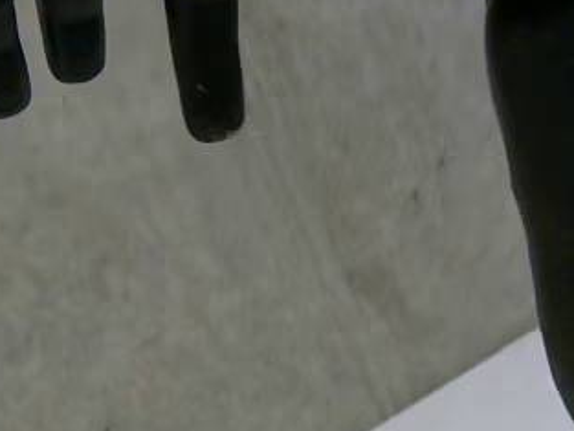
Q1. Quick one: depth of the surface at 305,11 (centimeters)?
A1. Approx. 59.2 centimeters

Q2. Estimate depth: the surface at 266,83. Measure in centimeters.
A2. Approx. 57.0 centimeters

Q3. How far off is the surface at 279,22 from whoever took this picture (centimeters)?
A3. Approx. 58.2 centimeters

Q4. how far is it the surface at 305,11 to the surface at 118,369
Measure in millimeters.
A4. Approx. 313 millimeters

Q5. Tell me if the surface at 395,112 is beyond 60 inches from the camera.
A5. No

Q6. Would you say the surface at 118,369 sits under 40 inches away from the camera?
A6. Yes

